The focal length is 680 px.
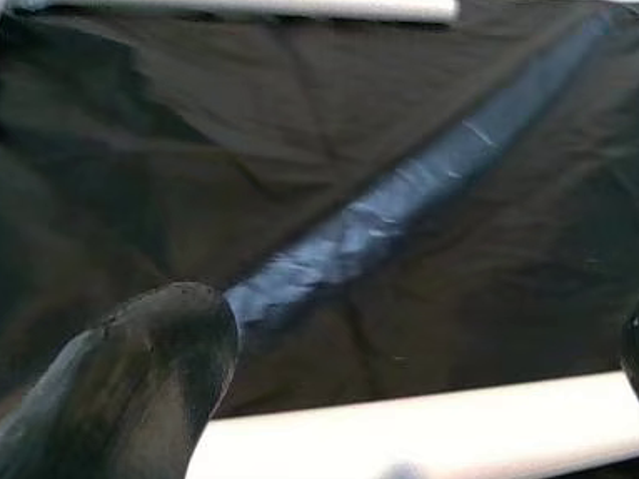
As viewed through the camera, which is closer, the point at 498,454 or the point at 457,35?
the point at 498,454

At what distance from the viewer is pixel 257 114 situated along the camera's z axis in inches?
17.65

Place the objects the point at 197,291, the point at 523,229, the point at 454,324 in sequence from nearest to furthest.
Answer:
1. the point at 197,291
2. the point at 454,324
3. the point at 523,229

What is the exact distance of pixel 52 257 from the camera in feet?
0.979

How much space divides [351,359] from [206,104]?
0.245 meters

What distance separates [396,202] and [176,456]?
0.291m

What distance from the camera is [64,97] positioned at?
434 millimetres

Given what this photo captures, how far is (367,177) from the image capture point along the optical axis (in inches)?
15.14

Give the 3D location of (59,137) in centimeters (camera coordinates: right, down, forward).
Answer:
(-14.6, -5.7, 39.3)

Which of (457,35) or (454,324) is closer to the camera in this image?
(454,324)

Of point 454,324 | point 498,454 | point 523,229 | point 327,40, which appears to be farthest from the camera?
point 327,40

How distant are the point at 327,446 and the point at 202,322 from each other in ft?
0.386

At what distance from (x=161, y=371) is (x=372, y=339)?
0.207m

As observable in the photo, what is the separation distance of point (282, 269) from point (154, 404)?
22.9 centimetres

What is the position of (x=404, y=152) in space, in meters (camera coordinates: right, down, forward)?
(0.054, -0.054, 0.415)

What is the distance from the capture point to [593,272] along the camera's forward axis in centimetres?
32.8

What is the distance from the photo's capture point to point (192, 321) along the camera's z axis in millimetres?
90

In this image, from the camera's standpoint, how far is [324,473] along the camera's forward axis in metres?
0.194

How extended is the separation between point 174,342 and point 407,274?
0.242 m

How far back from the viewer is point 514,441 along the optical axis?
21.2 centimetres

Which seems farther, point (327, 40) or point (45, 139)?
point (327, 40)

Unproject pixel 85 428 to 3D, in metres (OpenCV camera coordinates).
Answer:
(-0.022, 0.018, 0.064)

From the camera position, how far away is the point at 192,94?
45.9 cm
